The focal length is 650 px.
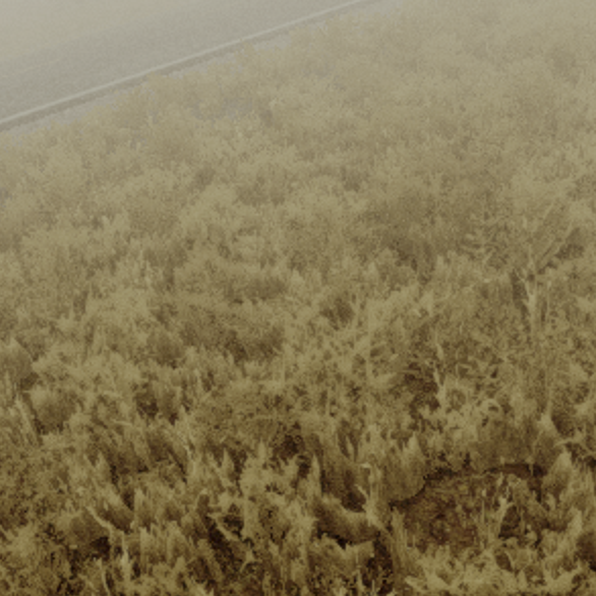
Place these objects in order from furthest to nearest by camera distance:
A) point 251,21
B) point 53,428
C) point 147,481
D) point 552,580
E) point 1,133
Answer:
point 251,21
point 1,133
point 53,428
point 147,481
point 552,580

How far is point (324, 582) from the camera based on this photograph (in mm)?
3057

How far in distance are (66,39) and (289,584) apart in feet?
60.7

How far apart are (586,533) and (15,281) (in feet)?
13.5

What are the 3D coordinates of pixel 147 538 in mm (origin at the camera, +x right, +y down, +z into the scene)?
(-718, 1099, 3091)

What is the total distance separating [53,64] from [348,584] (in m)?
13.3

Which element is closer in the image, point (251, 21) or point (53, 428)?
point (53, 428)

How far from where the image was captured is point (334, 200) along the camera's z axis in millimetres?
5038

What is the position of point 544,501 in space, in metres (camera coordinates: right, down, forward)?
(1.07, 0.90, 3.40)

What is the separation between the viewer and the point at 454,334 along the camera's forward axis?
3.94 meters

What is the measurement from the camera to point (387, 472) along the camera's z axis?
3.39m

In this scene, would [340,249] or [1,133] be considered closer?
[340,249]

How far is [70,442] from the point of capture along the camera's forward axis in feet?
12.7

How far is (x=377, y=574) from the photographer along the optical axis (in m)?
3.21

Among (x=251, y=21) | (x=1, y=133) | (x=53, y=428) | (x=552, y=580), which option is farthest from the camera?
(x=251, y=21)

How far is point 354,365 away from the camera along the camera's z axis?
159 inches

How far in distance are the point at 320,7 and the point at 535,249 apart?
10661mm

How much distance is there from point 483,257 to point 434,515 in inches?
84.0

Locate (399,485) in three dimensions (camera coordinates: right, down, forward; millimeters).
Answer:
(449, 882, 3460)

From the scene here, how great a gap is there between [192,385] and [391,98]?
4673mm

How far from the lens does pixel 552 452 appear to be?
3.52m

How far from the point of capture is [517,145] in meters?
5.71
